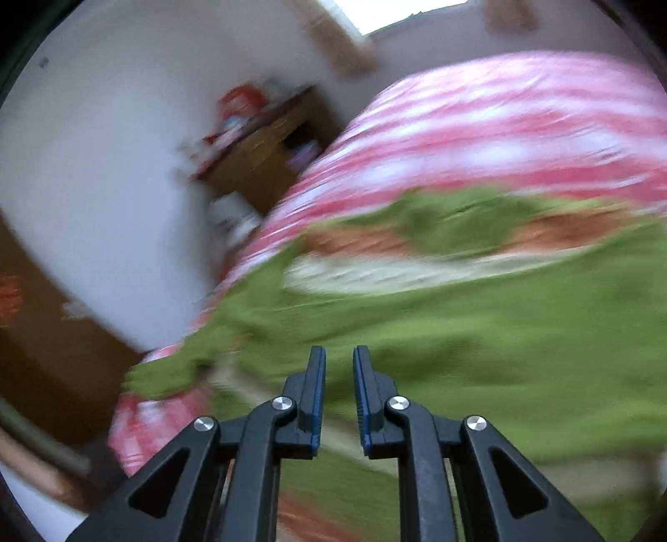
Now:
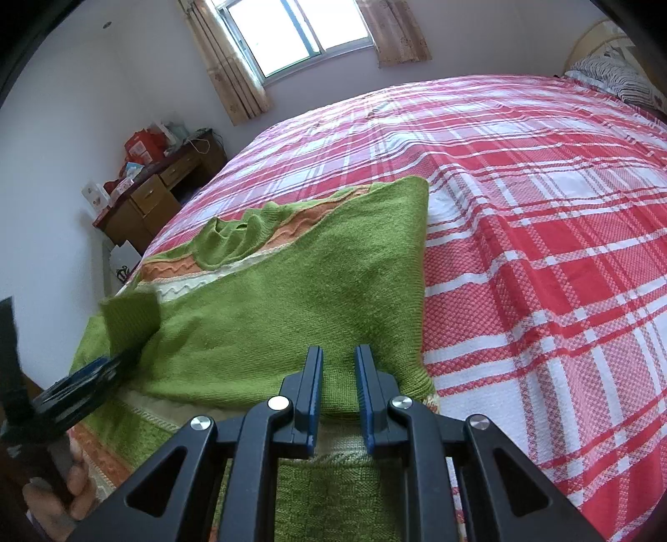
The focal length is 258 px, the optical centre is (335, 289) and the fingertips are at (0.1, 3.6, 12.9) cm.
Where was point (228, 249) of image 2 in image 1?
[453, 237]
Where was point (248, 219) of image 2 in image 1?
[470, 204]
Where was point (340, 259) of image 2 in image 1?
[642, 300]
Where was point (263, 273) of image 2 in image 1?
[536, 286]
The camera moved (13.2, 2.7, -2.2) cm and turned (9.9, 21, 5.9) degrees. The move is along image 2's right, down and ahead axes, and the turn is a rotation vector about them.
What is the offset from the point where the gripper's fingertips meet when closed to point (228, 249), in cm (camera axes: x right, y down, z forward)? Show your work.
Same point in image 1: (453, 237)
Lens distortion: too large to triangulate
Estimated depth ≈ 25.4 cm
Right of the camera ≈ -11.3 cm
Down from the camera ≈ -4.3 cm
Offset = (right, down, depth) − fingertips = (-11.3, -4.3, 25.4) − (0.1, 3.6, 12.9) = (-11.4, -7.9, 12.5) cm
Between the fingers? no
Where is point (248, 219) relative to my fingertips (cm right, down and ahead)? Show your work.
Same point in image 1: (470, 204)
Lens distortion: too large to triangulate
Estimated depth ≈ 26.2 cm
Right of the camera ≈ -9.4 cm
Down from the camera ≈ -7.5 cm
Offset = (right, down, depth) − fingertips = (-9.4, -7.5, 26.2) − (0.1, 3.6, 12.9) = (-9.5, -11.1, 13.3) cm
Between the fingers? no
